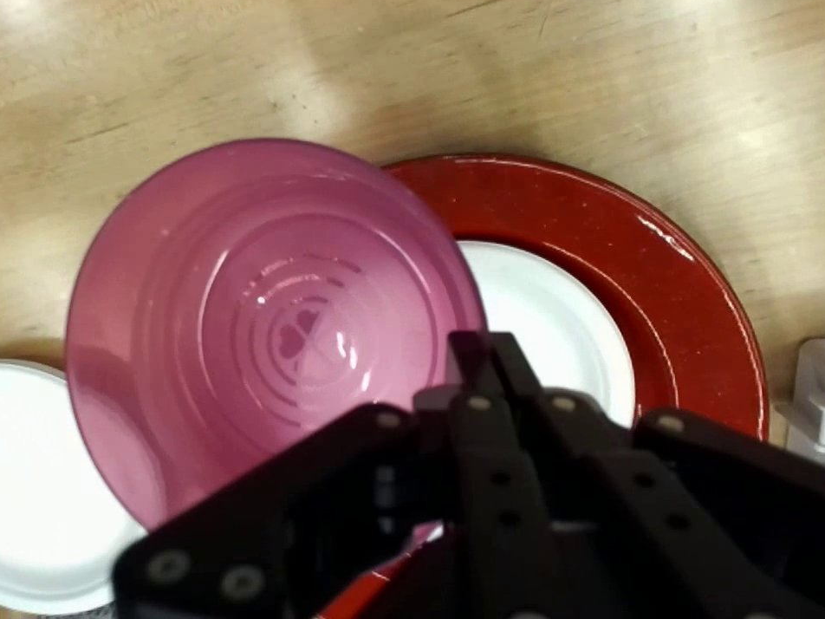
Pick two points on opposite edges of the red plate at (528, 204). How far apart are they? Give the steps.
True size ≈ 16.5 cm
Opposite edges: (488, 154), (766, 427)
Apparent size = √((766 - 488)² + (427 - 154)²) = 390 px
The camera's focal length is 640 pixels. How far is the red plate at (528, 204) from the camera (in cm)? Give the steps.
Distance = focal length × true size / apparent size = 640 × 16.5 / 390 = 27.1 cm
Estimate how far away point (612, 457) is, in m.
0.102
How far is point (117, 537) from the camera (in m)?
0.347
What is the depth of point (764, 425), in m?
0.269
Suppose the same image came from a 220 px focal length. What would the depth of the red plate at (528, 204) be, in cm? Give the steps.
Distance = focal length × true size / apparent size = 220 × 16.5 / 390 = 9.3 cm
